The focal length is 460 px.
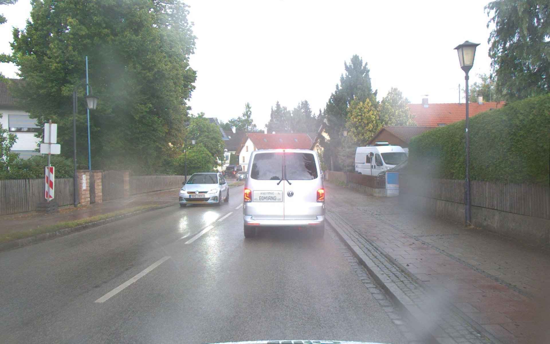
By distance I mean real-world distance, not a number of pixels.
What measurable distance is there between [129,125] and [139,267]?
61.2 feet

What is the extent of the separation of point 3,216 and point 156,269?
28.7 feet

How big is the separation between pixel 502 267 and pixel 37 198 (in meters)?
14.4

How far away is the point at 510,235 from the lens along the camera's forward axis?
362 inches

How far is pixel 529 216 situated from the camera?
28.0ft

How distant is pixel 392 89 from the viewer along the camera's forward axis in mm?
39140

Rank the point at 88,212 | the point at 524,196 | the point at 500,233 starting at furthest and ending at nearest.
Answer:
the point at 88,212, the point at 500,233, the point at 524,196

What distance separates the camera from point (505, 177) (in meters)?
9.41

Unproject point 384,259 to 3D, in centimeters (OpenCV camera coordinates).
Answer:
(170, 139, 753)

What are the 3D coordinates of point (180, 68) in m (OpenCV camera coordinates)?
(-6.71, -6.46, 31.16)

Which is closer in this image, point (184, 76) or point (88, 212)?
point (88, 212)

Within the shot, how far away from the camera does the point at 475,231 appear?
1029 centimetres

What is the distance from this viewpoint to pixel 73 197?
18202 millimetres

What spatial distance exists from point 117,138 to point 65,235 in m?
13.4

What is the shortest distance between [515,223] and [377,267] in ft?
12.4

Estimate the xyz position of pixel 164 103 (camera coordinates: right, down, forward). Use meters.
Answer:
(-6.91, -3.77, 27.83)

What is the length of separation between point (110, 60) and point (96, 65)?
2.86 metres

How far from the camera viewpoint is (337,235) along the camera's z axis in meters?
9.70

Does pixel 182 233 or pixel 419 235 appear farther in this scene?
pixel 182 233

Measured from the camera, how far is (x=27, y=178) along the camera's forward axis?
16955 millimetres

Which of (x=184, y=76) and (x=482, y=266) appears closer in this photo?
(x=482, y=266)

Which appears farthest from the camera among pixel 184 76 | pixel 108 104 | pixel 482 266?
pixel 184 76

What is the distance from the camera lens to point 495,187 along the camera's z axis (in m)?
9.91
